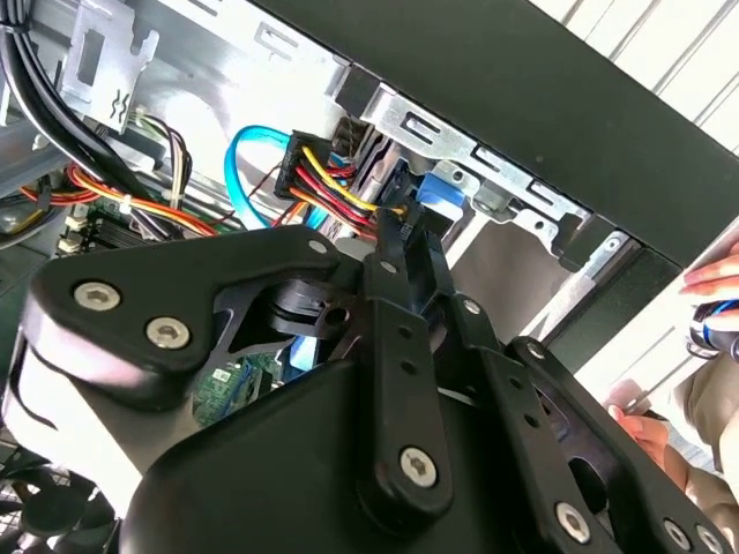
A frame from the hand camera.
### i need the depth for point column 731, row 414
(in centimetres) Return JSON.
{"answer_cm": 55.7}

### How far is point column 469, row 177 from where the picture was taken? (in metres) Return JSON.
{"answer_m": 0.154}

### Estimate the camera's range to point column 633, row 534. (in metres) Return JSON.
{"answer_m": 0.079}

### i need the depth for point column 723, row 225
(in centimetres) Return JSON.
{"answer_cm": 14.7}

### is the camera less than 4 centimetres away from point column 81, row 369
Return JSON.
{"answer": false}

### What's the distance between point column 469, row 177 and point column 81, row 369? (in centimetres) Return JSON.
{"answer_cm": 12.6}

